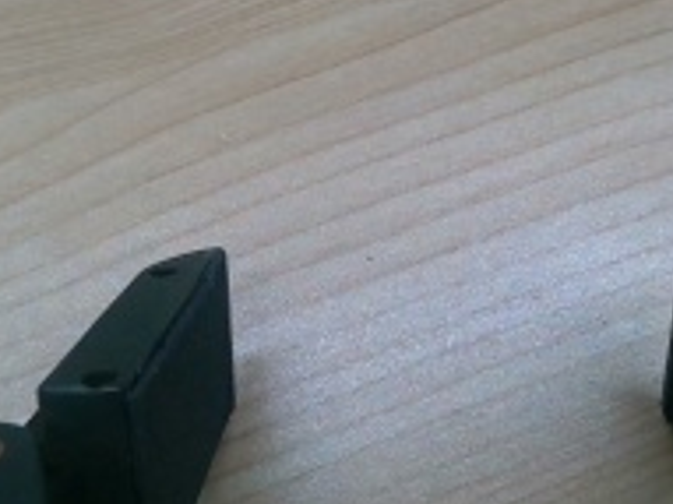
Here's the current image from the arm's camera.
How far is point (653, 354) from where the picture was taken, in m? 0.112 m
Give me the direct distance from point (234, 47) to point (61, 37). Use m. 0.033 m
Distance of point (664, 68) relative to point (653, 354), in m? 0.059 m
